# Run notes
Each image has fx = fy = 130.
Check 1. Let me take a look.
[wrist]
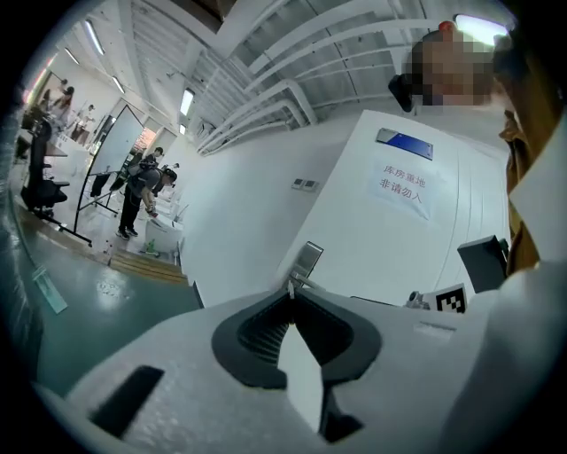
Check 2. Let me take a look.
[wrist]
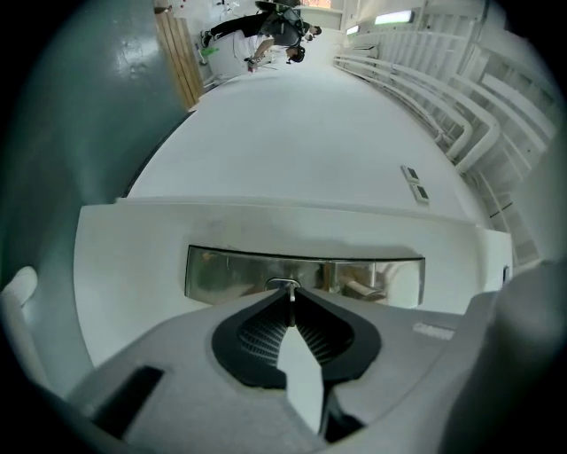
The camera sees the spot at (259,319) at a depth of 6.9 cm.
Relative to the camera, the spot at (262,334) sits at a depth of 7.1 cm.
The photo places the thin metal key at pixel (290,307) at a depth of 9.8 cm.
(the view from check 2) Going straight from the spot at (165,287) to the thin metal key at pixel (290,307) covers 15.7 cm.
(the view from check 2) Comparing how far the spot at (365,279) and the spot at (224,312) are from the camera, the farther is the spot at (365,279).
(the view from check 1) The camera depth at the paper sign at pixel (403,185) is 41.3 cm.
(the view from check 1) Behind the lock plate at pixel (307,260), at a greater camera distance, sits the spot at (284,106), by 56.5 cm.
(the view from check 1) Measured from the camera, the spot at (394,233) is 39.6 cm away.
